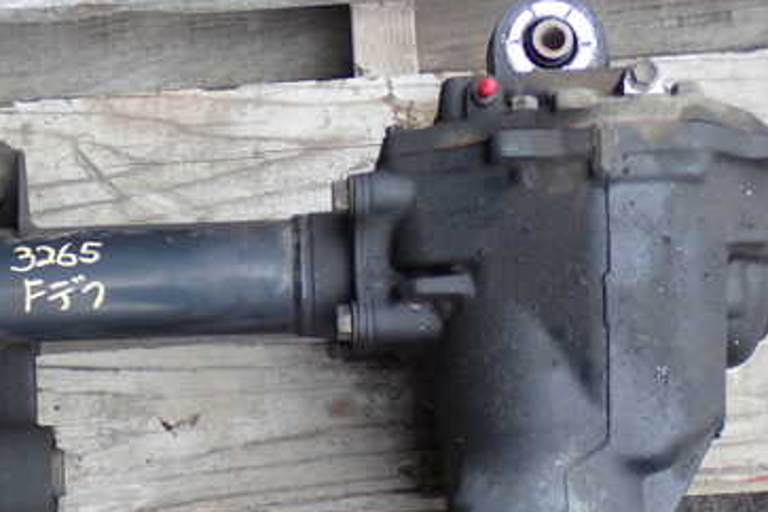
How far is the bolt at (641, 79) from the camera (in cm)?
108.0
